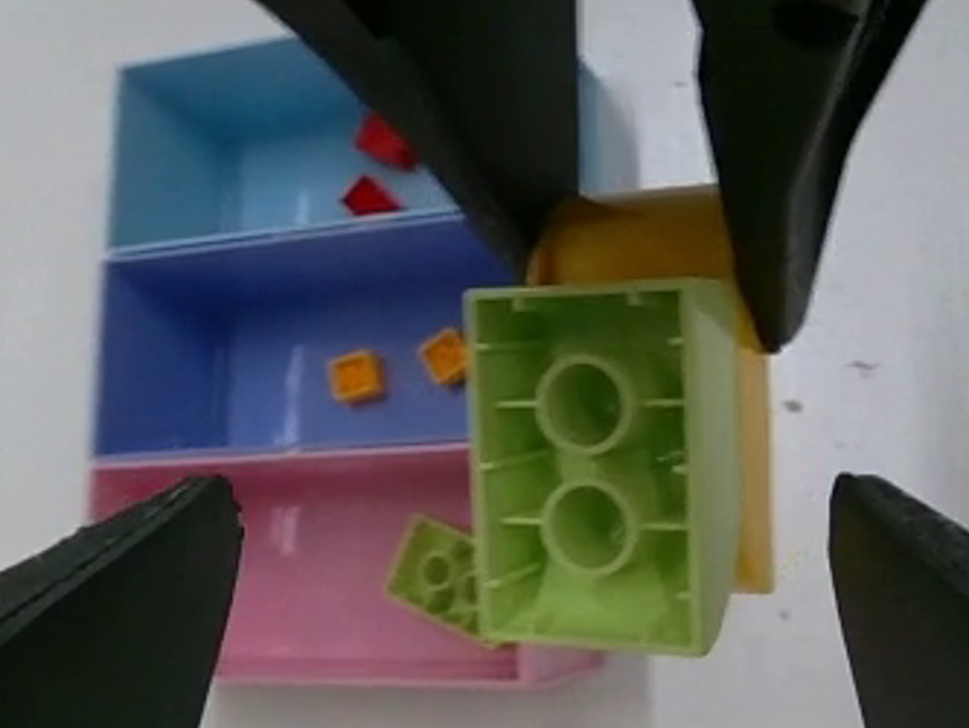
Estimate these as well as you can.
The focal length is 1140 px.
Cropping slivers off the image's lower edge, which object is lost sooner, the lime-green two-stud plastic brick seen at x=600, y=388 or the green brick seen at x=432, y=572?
the green brick
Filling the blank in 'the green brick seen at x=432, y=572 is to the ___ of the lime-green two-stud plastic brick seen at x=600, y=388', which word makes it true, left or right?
left
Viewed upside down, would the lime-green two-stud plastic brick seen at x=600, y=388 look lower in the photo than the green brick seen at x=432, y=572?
yes
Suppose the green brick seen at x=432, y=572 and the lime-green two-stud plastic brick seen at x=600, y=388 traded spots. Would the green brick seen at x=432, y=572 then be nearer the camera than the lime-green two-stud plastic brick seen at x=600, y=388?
yes
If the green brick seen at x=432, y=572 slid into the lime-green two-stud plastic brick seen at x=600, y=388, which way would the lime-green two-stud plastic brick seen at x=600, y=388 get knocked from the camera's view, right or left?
right
